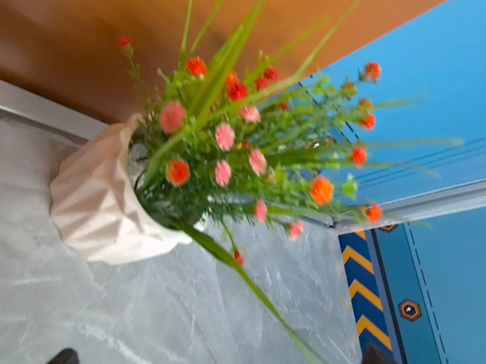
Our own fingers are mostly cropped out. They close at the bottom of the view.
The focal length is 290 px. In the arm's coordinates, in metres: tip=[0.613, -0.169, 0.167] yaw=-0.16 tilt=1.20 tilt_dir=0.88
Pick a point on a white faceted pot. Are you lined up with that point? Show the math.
White faceted pot: pixel (103, 222)
Where the gripper would land if lowered vertically: (34, 359)
Gap right in the picture: about -0.001 m
Gap up in the picture: about 0.070 m
Picture right, in the arm's axes = (cos(yaw), sin(yaw)) = (cos(-0.16), sin(-0.16)) = (0.987, -0.159)
Picture up, in the arm's axes = (-sin(yaw), cos(yaw)) = (0.159, 0.987)
Move = gap right * picture right + gap up * picture up = -0.001 * (0.987, -0.159) + 0.070 * (0.159, 0.987) = (0.010, 0.069) m
Target = tip + move = (0.613, -0.169) + (0.010, 0.069) = (0.623, -0.100) m
Length of the move = sqrt(0.010^2 + 0.069^2) = 0.070 m
Lined up (within 0.02 m)? 0.070 >= 0.02, so no
